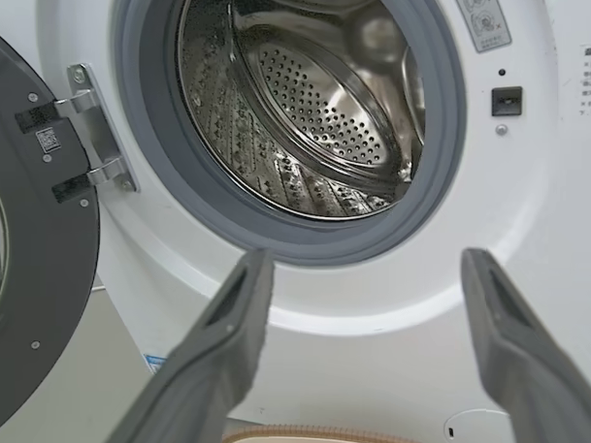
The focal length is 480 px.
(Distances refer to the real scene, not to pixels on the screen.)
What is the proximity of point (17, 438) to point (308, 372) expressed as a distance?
0.60m

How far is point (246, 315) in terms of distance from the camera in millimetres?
95

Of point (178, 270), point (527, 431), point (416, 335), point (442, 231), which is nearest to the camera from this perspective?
point (527, 431)

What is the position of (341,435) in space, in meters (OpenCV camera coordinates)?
(0.050, 0.242, 0.531)

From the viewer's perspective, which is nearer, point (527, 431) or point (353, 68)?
point (527, 431)

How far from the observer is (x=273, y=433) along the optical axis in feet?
1.82

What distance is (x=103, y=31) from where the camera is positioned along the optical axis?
0.49 m

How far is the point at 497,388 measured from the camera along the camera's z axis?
0.272 feet

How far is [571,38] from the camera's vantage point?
302mm

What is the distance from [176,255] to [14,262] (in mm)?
171

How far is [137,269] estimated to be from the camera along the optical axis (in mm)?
631

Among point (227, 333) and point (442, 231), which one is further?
point (442, 231)

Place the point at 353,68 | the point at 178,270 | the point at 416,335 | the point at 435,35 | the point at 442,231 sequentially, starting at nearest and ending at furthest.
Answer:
the point at 435,35 < the point at 442,231 < the point at 416,335 < the point at 178,270 < the point at 353,68

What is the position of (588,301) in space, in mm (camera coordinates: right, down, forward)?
(257, 71, 392)

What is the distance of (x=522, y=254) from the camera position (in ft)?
1.30

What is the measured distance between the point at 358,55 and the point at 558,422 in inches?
30.65

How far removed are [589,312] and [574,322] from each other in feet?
0.06

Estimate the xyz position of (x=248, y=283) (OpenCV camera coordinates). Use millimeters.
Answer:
(-10, 13, 103)

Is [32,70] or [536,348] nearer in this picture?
[536,348]

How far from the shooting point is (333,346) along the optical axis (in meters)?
0.56

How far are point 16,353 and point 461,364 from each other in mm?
453

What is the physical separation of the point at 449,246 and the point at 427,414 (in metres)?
0.23

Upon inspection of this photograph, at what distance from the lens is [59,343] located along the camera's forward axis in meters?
0.54
